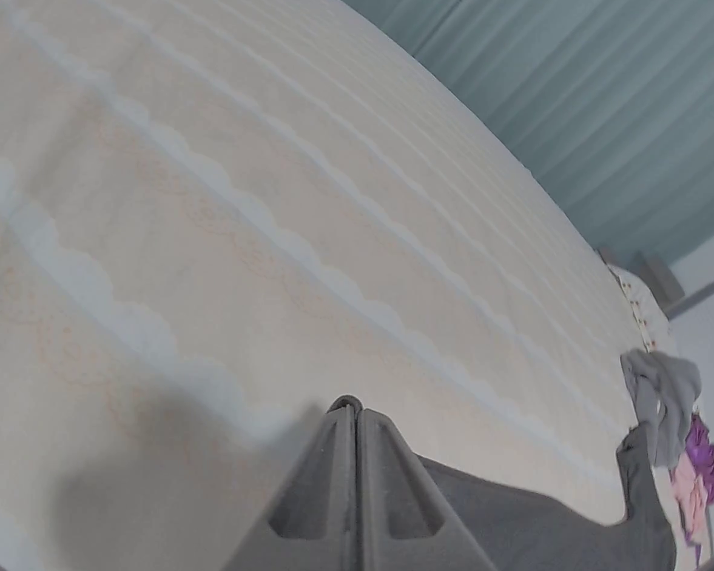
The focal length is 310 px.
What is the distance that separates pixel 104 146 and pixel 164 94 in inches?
2.34

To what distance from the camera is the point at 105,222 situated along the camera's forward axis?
0.098 metres

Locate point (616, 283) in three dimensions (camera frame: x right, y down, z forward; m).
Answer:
(1.057, 0.012, 1.064)

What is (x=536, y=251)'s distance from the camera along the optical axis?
1.401ft

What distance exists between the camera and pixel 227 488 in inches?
3.37

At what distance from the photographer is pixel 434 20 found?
0.993m

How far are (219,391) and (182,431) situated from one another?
0.059 feet

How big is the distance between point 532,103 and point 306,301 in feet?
4.769

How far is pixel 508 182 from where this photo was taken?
1.884 ft

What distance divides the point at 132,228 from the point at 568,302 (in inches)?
19.98

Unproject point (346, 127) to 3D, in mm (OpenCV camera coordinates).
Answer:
(-10, -137, 253)

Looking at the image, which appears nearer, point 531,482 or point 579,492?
point 531,482

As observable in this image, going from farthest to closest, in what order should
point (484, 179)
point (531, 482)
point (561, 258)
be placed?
point (561, 258), point (484, 179), point (531, 482)

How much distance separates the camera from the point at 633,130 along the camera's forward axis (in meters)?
1.007

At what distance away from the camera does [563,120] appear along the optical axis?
110.1 centimetres

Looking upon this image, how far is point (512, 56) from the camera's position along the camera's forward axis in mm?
1002

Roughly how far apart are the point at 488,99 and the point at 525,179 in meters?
0.621

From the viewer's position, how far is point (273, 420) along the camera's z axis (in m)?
0.106

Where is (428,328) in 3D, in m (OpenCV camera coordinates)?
(0.042, 0.025, 0.183)

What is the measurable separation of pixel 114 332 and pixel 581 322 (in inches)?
20.53

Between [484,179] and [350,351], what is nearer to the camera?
[350,351]

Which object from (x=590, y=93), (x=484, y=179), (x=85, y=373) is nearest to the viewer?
(x=85, y=373)
